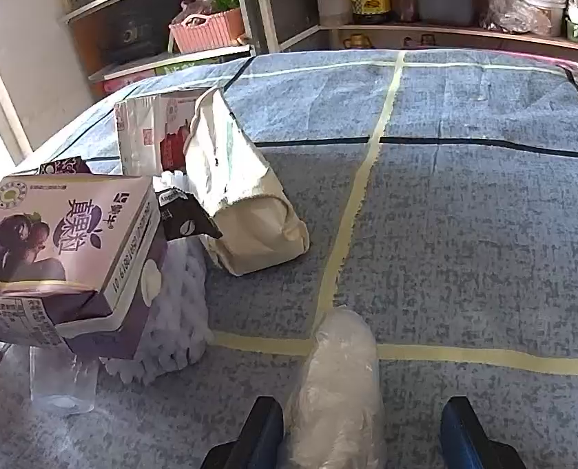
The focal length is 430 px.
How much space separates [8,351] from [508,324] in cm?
24.0

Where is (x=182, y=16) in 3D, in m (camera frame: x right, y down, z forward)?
(-0.316, -0.620, 1.064)

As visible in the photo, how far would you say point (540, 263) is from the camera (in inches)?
5.87

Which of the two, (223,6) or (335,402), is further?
(223,6)

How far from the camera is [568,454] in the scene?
90mm

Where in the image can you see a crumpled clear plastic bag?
(337, 448)

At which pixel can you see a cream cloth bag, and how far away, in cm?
(238, 200), 16.7 cm

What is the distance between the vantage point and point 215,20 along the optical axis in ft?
3.254

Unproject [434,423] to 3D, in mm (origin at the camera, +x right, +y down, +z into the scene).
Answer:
(42, 56, 111)

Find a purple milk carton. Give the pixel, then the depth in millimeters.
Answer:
(52, 255), 117 millimeters

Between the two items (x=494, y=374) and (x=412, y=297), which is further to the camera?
(x=412, y=297)

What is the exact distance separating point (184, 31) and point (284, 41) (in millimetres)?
276

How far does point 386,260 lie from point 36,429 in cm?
16.7

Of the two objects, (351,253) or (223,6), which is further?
(223,6)

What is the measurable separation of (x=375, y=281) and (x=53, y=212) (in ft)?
0.404

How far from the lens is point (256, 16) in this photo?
0.973m

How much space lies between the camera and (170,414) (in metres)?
0.138

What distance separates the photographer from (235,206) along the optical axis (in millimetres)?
168

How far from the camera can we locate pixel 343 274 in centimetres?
17.0

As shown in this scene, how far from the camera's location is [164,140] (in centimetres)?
22.6
